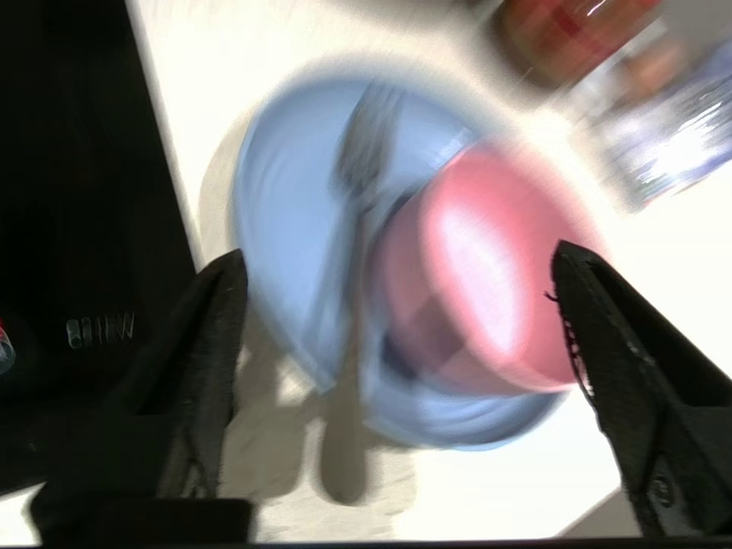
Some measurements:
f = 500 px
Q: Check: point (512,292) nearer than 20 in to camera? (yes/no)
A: yes
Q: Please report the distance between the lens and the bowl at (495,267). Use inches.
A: 11.0 in
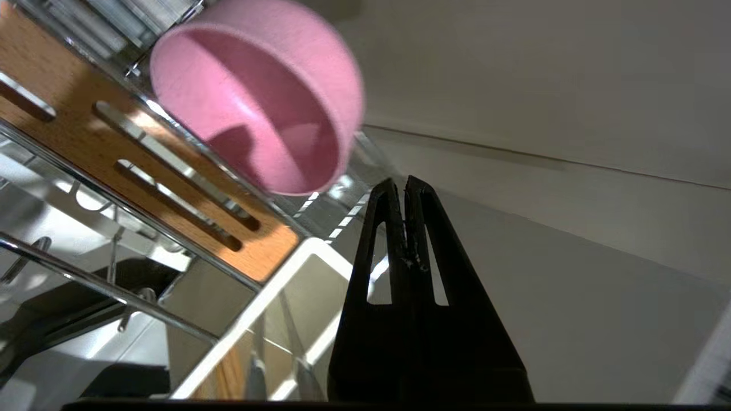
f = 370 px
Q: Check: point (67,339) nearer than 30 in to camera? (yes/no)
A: yes
